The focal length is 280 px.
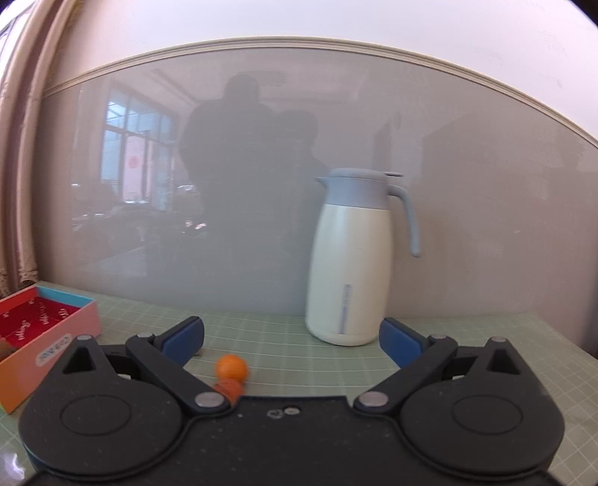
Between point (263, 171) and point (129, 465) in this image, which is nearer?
point (129, 465)

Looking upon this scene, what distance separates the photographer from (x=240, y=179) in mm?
495

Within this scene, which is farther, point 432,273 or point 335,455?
point 432,273

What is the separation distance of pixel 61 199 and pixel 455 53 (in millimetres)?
1021

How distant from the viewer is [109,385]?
2.09 inches

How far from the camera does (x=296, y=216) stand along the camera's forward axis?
19.83 inches

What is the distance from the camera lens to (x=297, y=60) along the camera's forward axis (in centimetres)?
44.8

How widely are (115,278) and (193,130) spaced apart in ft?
1.21

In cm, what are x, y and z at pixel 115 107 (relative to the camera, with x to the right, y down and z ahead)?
(-40.4, -33.5, 47.3)

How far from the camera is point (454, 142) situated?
1.517 feet

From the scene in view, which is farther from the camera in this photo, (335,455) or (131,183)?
(131,183)

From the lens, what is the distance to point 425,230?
496 millimetres

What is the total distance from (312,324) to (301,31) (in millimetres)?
571

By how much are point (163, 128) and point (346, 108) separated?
364 millimetres

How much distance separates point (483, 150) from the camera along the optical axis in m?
0.46

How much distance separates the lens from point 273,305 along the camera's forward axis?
53.3cm

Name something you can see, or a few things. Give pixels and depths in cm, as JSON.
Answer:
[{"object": "reddish fruit", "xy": [229, 390], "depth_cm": 25.4}, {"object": "orange mandarin", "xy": [232, 367], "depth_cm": 28.9}, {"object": "green checked cloth", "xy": [486, 329], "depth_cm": 43.7}]

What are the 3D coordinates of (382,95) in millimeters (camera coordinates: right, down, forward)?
(173, -307, 454)
